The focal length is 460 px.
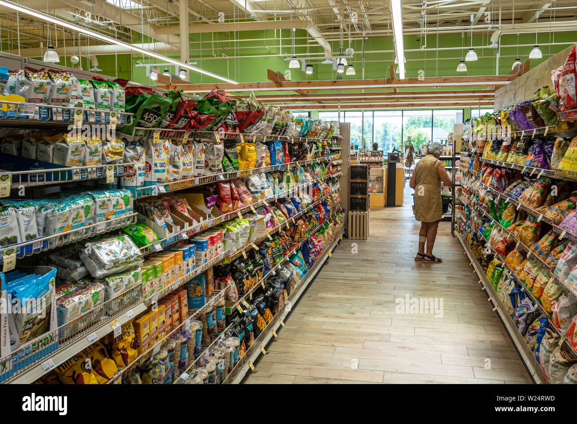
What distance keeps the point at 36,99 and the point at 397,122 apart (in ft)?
75.7

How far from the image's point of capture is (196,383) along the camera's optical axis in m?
2.80

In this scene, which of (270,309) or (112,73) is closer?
(270,309)

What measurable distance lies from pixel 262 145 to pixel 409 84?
501 cm

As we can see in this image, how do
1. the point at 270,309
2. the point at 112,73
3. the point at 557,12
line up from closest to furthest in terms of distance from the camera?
1. the point at 270,309
2. the point at 557,12
3. the point at 112,73

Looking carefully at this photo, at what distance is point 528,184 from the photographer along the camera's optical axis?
447 centimetres

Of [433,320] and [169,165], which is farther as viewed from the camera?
[433,320]

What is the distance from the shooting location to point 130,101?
7.55 ft

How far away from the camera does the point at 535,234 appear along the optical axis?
402 cm

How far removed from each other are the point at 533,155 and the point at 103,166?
3596mm

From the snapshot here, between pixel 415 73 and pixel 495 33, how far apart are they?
5718mm

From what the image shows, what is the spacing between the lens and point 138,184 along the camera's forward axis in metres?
2.32

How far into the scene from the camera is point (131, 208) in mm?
2229

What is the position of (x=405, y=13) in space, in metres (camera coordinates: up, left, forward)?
(6.18, -3.62, 14.29)

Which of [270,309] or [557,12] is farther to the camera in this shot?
[557,12]

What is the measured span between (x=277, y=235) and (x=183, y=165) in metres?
2.42

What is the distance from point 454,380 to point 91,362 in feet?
9.33

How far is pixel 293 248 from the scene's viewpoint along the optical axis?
5488 millimetres

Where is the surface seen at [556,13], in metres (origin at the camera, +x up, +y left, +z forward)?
(6.62, -8.95, 15.33)

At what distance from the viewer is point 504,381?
11.9 ft

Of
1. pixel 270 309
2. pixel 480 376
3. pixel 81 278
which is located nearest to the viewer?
pixel 81 278

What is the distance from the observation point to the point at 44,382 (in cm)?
191

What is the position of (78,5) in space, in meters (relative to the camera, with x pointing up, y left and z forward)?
(4.48, 4.55, 9.96)
